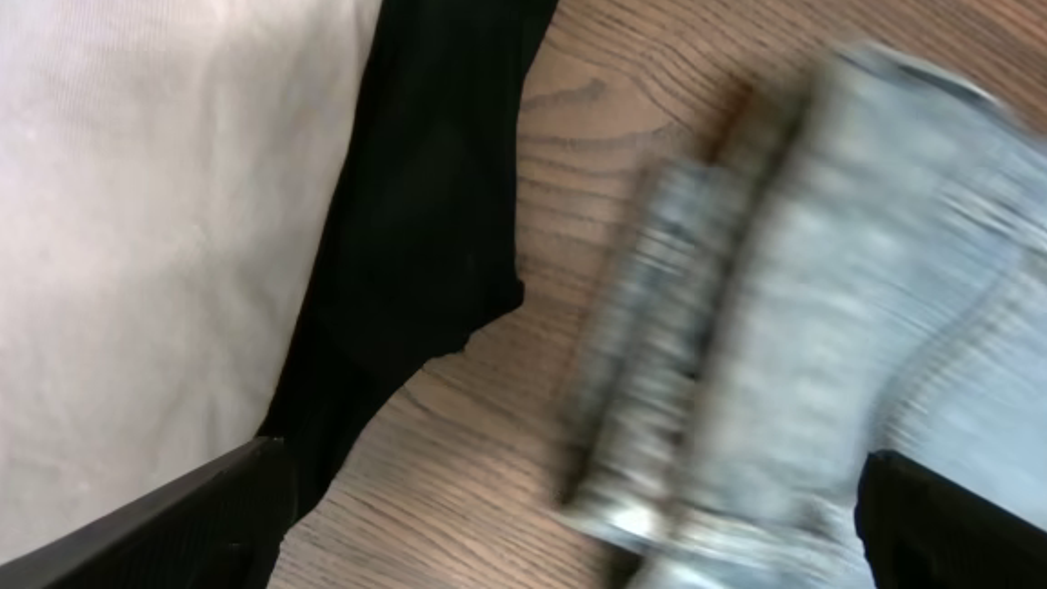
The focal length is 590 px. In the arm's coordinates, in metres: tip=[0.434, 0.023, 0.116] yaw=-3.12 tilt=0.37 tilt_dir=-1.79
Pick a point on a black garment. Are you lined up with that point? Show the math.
Black garment: pixel (415, 277)
Going straight down, the gripper lands at: (546, 321)
Offset right in the picture ~ -0.044 m
Offset up in the picture ~ 0.019 m
Picture right, in the arm's axes = (cos(yaw), sin(yaw)) = (cos(-3.12), sin(-3.12)) = (-1.000, -0.022)
Picture up, in the arm's axes = (-sin(yaw), cos(yaw)) = (0.022, -1.000)
Move = offset right * picture right + offset up * picture up = -0.044 * (-1.000, -0.022) + 0.019 * (0.022, -1.000) = (0.044, -0.018) m
Goal = tip + move = (0.434, 0.023) + (0.044, -0.018) = (0.478, 0.005) m
Length of the move = sqrt(0.044**2 + (-0.018)**2) = 0.048 m
Lined up (within 0.02 m)? 0.048 >= 0.02, so no
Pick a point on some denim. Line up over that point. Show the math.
Denim: pixel (620, 500)
Going straight down, the gripper lands at: (546, 321)
Offset right in the picture ~ 0.028 m
Offset up in the picture ~ -0.071 m
Picture right, in the arm's axes = (cos(yaw), sin(yaw)) = (cos(-3.12), sin(-3.12)) = (-1.000, -0.022)
Picture up, in the arm's axes = (-sin(yaw), cos(yaw)) = (0.022, -1.000)
Move = offset right * picture right + offset up * picture up = 0.028 * (-1.000, -0.022) + (-0.071) * (0.022, -1.000) = (-0.030, 0.070) m
Goal = tip + move = (0.434, 0.023) + (-0.030, 0.070) = (0.404, 0.093) m
Length of the move = sqrt((-0.030)**2 + 0.070**2) = 0.076 m
Already lined up (within 0.02 m)? 0.076 >= 0.02, so no
